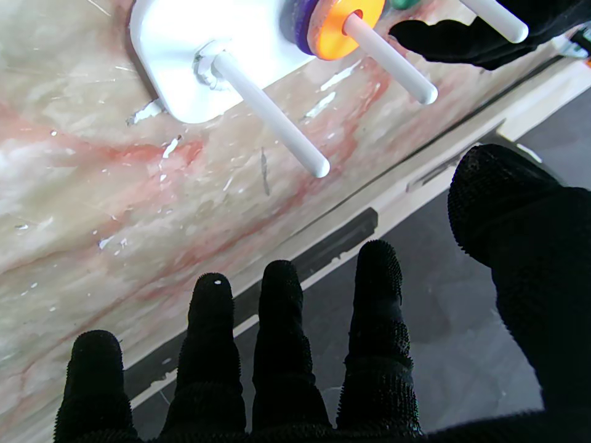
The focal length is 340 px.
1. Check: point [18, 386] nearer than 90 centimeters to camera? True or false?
true
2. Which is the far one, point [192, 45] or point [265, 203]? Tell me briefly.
Probably point [265, 203].
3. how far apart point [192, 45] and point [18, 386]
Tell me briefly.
Approximately 43.3 centimeters.
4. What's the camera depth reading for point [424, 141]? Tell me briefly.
Somewhere near 67.7 centimeters.
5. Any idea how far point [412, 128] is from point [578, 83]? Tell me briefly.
That's roughly 51.2 centimeters.
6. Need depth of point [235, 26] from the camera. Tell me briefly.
Estimated at 17.4 centimeters.
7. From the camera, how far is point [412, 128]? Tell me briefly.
I'd say 55.3 centimeters.
